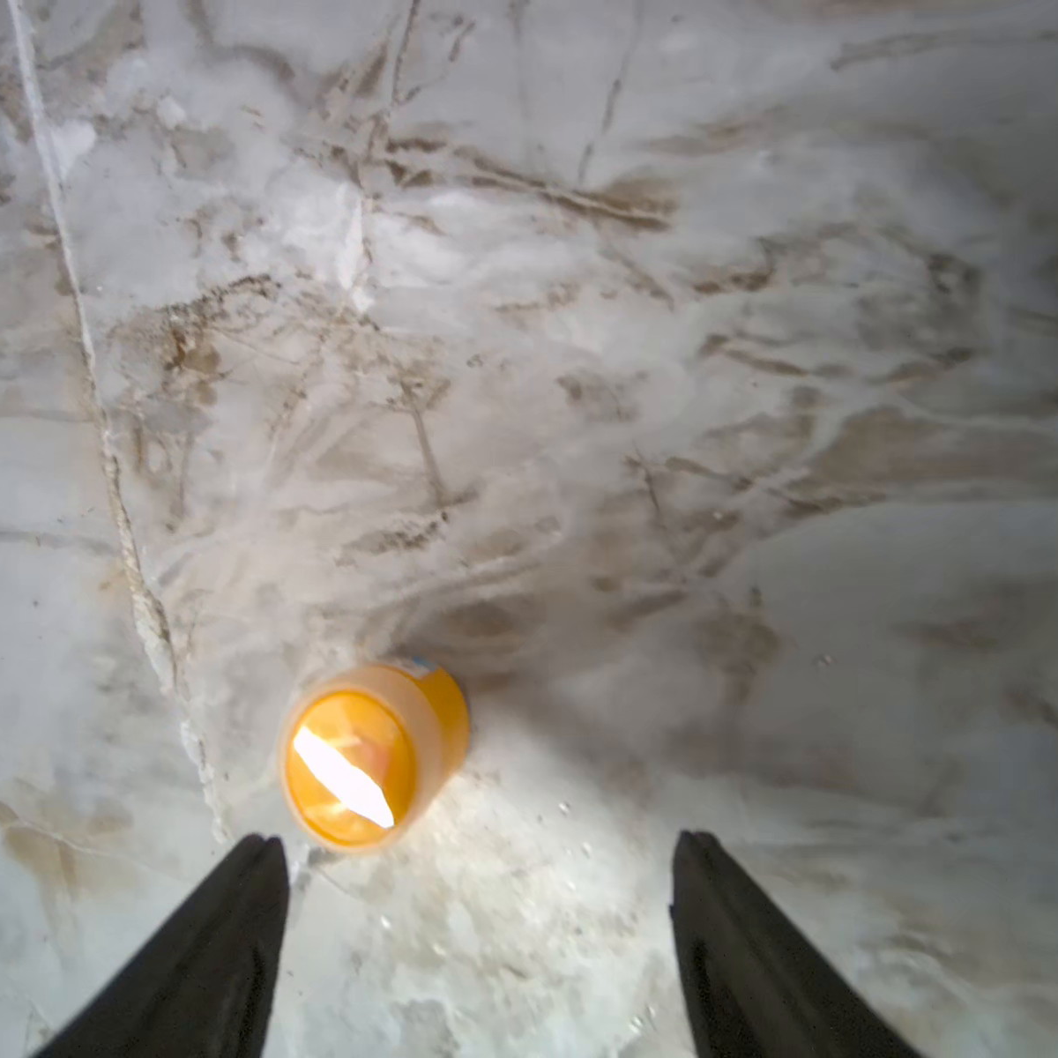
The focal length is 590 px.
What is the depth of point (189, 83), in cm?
17.9
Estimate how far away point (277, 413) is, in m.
0.167
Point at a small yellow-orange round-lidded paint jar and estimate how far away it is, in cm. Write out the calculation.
Location: (376, 729)
Endpoints: (305, 693), (432, 798)
Size in pixels = √((432 - 305)² + (798 - 693)²) = 165 px
True size ≈ 3.3 cm
Distance = focal length × true size / size in pixels = 590 × 3.3 / 165 = 11.8 cm
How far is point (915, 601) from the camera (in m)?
0.125
